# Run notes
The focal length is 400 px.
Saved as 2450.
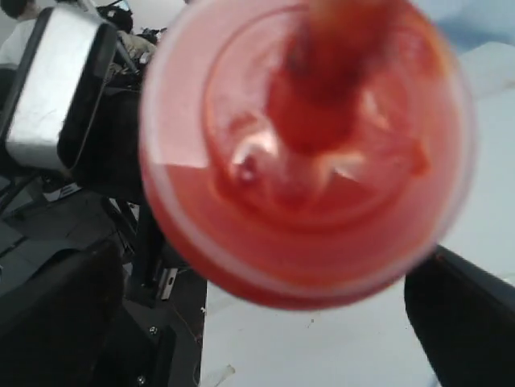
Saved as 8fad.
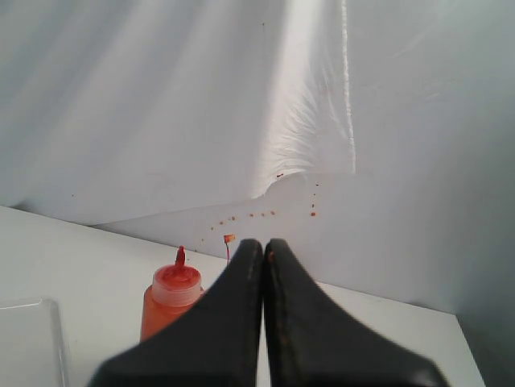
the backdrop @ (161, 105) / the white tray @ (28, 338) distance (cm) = 44.0
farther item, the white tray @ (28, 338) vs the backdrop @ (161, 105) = backdrop
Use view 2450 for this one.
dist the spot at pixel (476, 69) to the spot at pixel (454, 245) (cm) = 50.1
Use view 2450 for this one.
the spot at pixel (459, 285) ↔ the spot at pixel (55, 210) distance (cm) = 382.6
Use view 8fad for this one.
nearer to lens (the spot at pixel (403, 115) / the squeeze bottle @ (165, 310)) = squeeze bottle @ (165, 310)
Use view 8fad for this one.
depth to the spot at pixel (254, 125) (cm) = 70.8
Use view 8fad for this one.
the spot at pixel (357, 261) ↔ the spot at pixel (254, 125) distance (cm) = 33.6
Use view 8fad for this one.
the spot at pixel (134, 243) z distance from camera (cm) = 84.4
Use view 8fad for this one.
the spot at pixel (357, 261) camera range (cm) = 78.2
